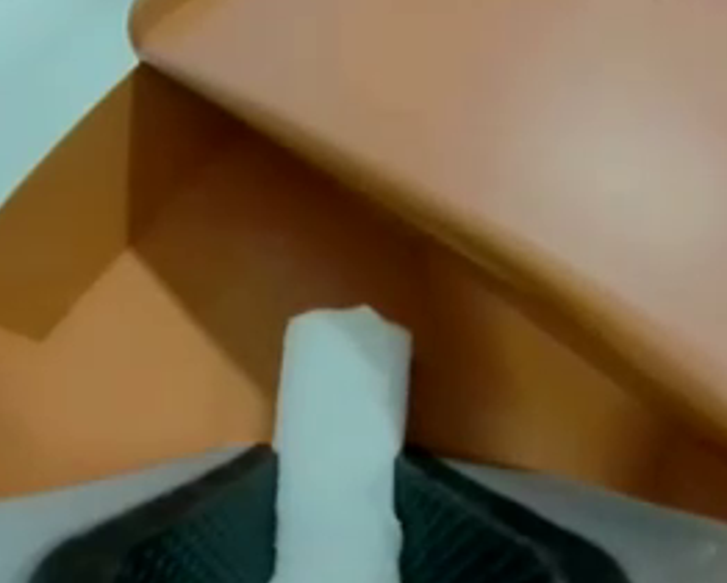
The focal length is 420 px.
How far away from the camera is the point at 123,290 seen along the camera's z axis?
0.16 m

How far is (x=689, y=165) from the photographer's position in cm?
6.7

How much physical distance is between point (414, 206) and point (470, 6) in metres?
0.06

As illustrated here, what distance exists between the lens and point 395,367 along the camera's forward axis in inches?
4.19

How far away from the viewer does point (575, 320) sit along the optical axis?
2.60 inches

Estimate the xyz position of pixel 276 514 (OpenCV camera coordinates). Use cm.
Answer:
(-2.2, 5.8, 10.1)

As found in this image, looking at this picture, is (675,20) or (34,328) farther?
(34,328)

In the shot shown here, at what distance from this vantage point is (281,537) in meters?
0.10

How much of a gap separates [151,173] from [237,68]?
0.08 m

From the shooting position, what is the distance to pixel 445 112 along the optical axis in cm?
8.1

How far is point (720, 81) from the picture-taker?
70 millimetres

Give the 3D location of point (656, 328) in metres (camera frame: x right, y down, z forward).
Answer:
(0.047, 0.007, 0.060)

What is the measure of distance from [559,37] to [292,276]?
0.370 feet

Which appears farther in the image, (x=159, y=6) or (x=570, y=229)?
(x=159, y=6)

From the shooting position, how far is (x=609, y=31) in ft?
0.26

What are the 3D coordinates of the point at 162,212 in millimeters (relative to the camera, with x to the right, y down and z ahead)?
(-88, -33, 168)

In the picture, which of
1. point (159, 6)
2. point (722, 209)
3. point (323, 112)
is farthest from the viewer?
point (159, 6)

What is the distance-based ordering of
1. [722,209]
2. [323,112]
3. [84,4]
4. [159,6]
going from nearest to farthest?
[722,209], [323,112], [159,6], [84,4]

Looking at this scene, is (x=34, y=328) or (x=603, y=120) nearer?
(x=603, y=120)

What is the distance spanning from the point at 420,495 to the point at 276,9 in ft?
0.45

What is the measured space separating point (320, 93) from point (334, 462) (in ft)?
0.29

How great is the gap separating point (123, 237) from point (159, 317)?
40 millimetres

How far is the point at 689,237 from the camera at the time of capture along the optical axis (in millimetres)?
63
